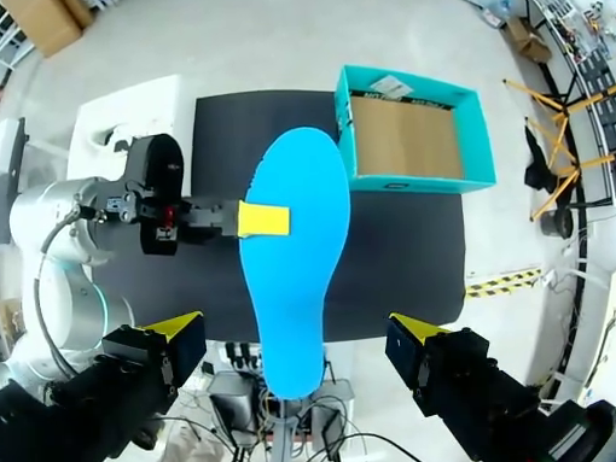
**Tell me the distance between the insole at <294, 257> and the shoebox at <411, 138>.
(A) 1153 mm
(B) 343 mm
(C) 629 mm
(D) 2113 mm**
(C) 629 mm

**Which is more close to camera, the shoebox at <411, 138> or the insole at <294, 257>?
(A) the insole
(B) the shoebox**
(A) the insole

**How long would a straight line from point <236, 293> to point <163, 274> be?
(A) 221 mm
(B) 117 mm**
(A) 221 mm

**Pick the nearer of point <344, 368> and point <214, 112>.
(A) point <344, 368>
(B) point <214, 112>**
(B) point <214, 112>

**Estimate how far from the lens point <292, 109> is.
(A) 3367 mm
(B) 1135 mm
(C) 1955 mm
(D) 659 mm**
(D) 659 mm

**Please verify whether the lens is less than 3000 mm from point <498, 139>.
(A) Yes
(B) No**
(A) Yes

**From the camera's point of view, is point <222, 23> or point <163, 274> farther away?
(A) point <222, 23>
(B) point <163, 274>**
(A) point <222, 23>

